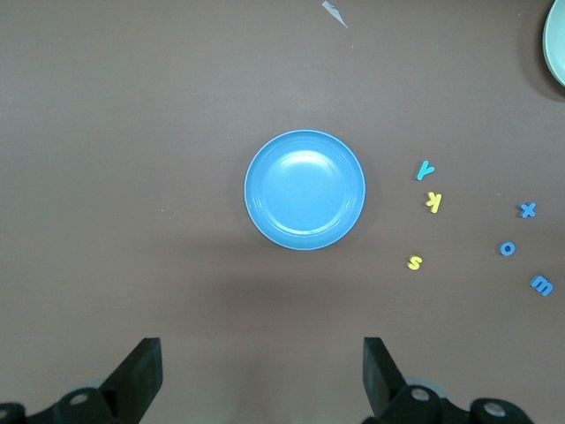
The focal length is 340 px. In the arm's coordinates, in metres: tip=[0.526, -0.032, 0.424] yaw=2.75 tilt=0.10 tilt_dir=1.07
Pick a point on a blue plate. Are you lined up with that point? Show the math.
Blue plate: pixel (305, 180)
Where the gripper would land: (281, 206)
Offset right in the image: about 0.039 m
Offset up in the image: about 0.043 m
Image right, in the arm's axes = (cos(yaw), sin(yaw)) = (cos(2.75), sin(2.75)) = (-0.924, 0.382)
Image up, in the arm's axes = (-sin(yaw), cos(yaw)) = (-0.382, -0.924)
Move = offset right * image right + offset up * image up = 0.039 * (-0.924, 0.382) + 0.043 * (-0.382, -0.924) = (-0.052, -0.025) m
Goal = tip + move = (0.526, -0.032) + (-0.052, -0.025) = (0.474, -0.057) m
Distance to move = sqrt((-0.052)^2 + (-0.025)^2) = 0.058 m
Lined up (within 0.02 m)? 0.058 >= 0.02, so no
